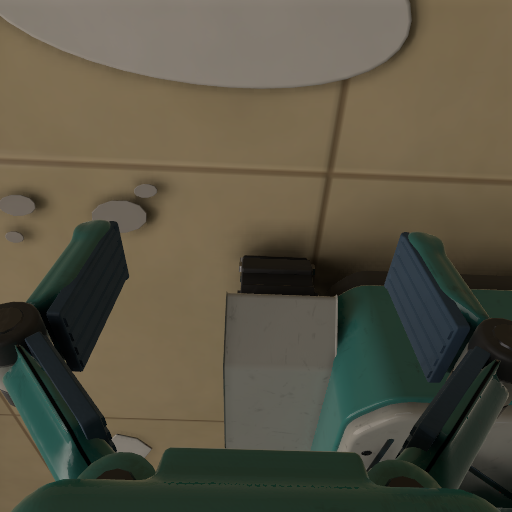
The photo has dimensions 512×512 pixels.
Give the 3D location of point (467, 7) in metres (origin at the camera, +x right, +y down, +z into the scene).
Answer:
(0.170, -0.200, 0.303)

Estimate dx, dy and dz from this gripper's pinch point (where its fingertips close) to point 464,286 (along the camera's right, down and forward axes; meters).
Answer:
(0.059, 0.010, -0.029)

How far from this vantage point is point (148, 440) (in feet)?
2.436

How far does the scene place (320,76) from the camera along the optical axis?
0.328 metres

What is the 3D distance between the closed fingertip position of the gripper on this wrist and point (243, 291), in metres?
0.241

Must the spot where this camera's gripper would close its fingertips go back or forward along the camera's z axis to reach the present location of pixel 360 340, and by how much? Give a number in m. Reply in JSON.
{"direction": "forward", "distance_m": 0.197}

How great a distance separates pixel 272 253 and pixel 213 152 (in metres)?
0.142

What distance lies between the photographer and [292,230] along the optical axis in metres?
0.436

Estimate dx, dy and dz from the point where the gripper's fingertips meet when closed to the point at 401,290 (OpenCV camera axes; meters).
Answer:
(0.048, 0.013, -0.010)

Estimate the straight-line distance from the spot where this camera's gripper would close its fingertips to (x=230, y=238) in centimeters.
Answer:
31.0

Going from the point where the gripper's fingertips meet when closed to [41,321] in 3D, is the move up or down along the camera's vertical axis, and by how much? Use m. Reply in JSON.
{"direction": "down", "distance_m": 0.017}

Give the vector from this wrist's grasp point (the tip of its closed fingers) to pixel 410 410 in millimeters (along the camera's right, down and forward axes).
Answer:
(113, 115, 141)

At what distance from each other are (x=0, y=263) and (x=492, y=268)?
2.013 ft

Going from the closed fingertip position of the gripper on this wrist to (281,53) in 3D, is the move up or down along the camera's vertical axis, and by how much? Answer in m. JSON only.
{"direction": "up", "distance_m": 0.170}

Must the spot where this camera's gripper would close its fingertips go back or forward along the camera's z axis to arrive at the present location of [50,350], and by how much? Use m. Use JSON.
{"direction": "back", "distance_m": 0.052}

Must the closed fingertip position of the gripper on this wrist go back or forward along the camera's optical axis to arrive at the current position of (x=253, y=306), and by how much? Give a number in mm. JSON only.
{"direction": "forward", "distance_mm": 212}

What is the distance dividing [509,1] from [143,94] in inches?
12.37

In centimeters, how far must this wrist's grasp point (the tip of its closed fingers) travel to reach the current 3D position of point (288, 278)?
25.9

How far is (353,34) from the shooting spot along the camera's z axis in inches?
12.15

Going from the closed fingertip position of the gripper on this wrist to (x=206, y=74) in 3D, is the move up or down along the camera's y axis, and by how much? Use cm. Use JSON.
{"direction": "up", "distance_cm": 15.7}
